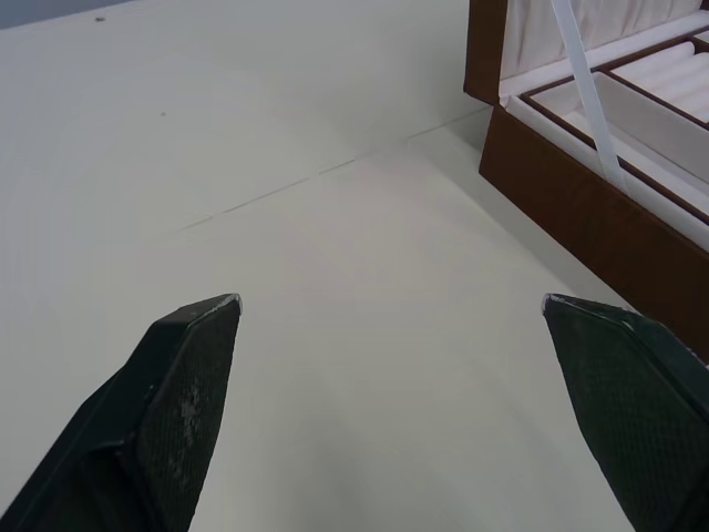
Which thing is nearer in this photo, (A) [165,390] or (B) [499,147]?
(A) [165,390]

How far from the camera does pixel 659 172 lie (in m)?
0.229

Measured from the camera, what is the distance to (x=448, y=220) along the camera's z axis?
27.1cm

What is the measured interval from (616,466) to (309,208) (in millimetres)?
231

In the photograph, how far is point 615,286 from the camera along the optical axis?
0.232 meters

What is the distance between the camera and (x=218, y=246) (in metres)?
0.264

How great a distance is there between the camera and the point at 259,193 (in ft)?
0.959

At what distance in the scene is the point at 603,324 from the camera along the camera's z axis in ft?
0.255

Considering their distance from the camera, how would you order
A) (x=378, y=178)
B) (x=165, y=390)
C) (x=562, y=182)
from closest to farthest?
(x=165, y=390) → (x=562, y=182) → (x=378, y=178)

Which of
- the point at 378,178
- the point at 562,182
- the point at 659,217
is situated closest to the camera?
the point at 659,217

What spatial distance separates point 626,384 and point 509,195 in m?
0.225

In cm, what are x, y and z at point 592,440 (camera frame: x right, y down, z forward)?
(4.4, 3.3, 8.2)

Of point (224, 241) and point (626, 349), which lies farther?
point (224, 241)

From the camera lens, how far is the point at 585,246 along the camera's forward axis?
24.0 centimetres

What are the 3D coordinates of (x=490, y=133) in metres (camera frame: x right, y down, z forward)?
(0.083, -0.081, 0.271)

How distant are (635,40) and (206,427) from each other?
0.358 meters

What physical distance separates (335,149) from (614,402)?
275 millimetres

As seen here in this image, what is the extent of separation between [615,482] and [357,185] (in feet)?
0.793

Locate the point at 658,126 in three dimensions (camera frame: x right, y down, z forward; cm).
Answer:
(17.0, -7.8, 24.4)

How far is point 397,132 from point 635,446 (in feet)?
0.956

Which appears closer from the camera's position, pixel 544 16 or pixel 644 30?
pixel 544 16

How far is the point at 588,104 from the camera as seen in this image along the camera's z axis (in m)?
0.209

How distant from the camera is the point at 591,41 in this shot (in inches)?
11.39
